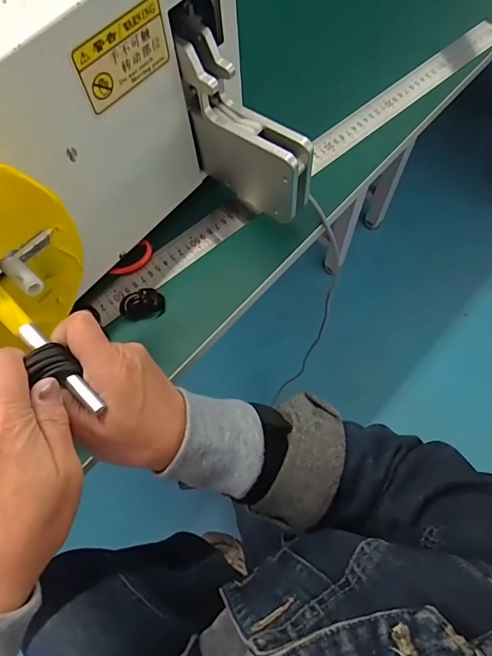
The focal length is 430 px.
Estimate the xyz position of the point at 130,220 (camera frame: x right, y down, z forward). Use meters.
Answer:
(-0.117, -0.108, 0.432)

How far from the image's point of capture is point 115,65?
0.305 metres

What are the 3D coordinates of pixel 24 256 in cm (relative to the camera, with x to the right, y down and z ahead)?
(-14.5, -4.7, 28.1)

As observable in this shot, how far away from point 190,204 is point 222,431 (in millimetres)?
288

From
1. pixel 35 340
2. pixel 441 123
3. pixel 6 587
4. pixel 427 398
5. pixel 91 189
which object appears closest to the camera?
pixel 6 587

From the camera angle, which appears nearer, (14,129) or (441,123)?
(14,129)

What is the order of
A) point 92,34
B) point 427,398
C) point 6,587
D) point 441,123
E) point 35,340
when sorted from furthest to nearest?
point 427,398, point 441,123, point 92,34, point 35,340, point 6,587

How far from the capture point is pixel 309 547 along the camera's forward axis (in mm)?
291

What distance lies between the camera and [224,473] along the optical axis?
0.276 m

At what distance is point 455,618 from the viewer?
193mm

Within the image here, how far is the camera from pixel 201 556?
2.382 feet

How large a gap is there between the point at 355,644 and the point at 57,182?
0.344 m

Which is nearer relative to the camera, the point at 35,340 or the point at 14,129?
the point at 35,340

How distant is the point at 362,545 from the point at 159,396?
5.77 inches

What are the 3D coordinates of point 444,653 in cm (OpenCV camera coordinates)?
(7.6, 12.5, 16.4)

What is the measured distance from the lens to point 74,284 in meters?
0.335

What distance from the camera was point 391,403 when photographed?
1489 mm

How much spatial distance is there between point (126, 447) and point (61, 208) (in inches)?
6.27

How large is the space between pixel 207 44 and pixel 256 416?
0.972 ft

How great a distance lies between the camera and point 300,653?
19.1 centimetres

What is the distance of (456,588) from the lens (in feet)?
0.658

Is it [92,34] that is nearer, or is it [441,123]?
[92,34]

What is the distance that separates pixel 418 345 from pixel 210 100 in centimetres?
115.2
